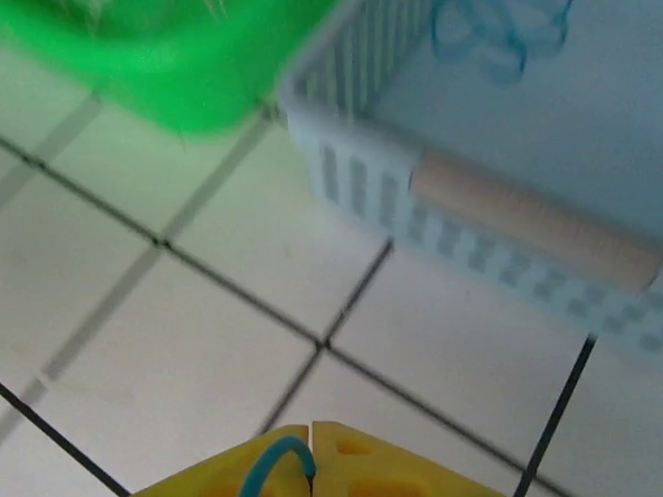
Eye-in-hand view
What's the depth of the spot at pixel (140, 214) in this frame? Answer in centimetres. 26.9
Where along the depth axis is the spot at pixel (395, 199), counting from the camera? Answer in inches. 8.5
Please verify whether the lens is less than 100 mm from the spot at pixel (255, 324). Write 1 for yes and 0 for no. 0
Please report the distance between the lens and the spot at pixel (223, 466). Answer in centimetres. 7.3
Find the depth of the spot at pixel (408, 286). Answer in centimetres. 24.9
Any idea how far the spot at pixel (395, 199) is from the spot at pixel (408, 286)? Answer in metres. 0.051
